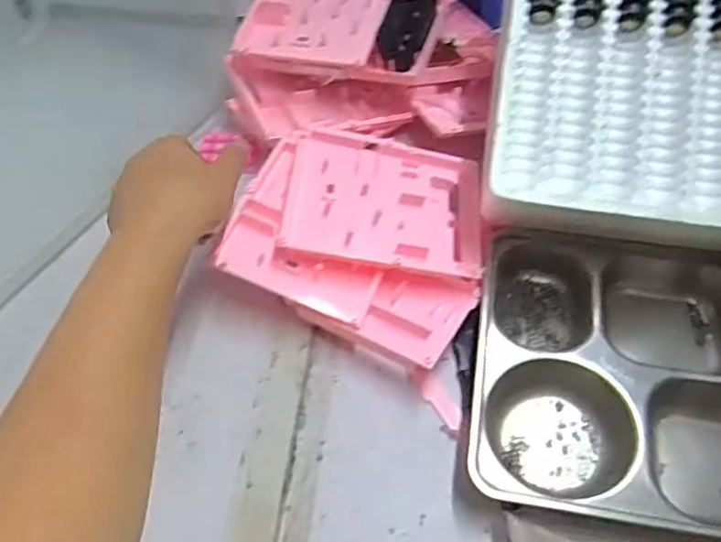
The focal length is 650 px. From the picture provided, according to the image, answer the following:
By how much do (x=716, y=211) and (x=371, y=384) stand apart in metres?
0.277

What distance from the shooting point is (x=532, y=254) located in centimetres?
54.9

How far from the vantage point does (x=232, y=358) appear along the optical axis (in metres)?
0.495

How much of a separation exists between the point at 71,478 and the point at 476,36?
56.1 centimetres

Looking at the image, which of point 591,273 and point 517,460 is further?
point 591,273

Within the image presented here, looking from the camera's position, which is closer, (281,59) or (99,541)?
(99,541)

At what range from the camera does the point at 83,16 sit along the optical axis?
29.80 inches

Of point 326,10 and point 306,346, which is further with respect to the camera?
point 326,10

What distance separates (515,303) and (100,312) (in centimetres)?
32.2

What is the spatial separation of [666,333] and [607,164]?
0.489ft

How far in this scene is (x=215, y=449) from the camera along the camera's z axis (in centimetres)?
45.5

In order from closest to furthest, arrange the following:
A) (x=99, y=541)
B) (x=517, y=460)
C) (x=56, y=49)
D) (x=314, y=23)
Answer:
(x=99, y=541) → (x=517, y=460) → (x=314, y=23) → (x=56, y=49)

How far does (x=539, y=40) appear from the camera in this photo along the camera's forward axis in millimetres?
496

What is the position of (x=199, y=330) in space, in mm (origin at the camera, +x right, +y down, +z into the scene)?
(-126, 47, 509)

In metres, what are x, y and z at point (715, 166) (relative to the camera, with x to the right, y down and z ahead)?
(0.258, -0.076, 0.472)

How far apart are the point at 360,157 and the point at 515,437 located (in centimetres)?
25.8

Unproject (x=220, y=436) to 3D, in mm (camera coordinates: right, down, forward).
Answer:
(-100, 117, 461)

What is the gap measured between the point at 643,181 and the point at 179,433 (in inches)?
15.20

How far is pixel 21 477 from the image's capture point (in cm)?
27.2

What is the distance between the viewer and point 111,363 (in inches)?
12.75

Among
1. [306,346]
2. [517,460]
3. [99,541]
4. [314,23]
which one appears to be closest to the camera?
[99,541]

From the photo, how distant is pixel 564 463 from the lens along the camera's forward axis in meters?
0.454

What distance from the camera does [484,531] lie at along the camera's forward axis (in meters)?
0.426
